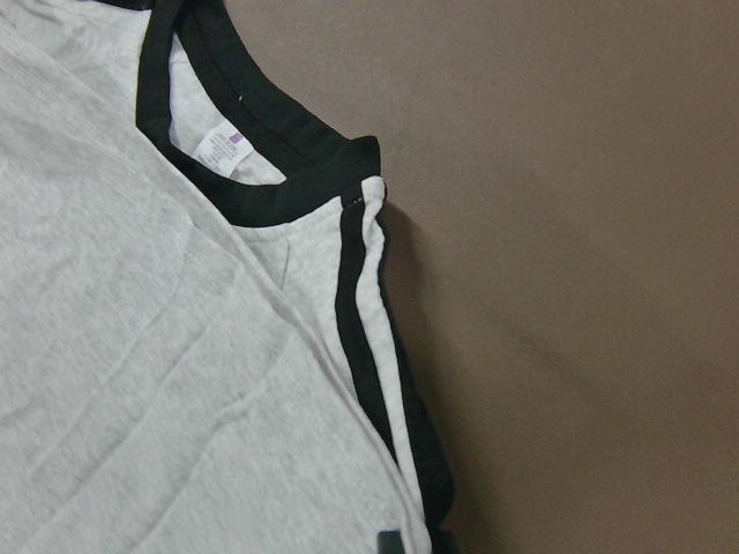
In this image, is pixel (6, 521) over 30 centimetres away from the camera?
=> No.
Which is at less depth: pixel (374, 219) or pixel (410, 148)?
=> pixel (374, 219)
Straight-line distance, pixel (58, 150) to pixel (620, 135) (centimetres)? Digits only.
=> 25.2
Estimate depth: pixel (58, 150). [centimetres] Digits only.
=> 25.1
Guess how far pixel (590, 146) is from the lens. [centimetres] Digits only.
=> 22.1
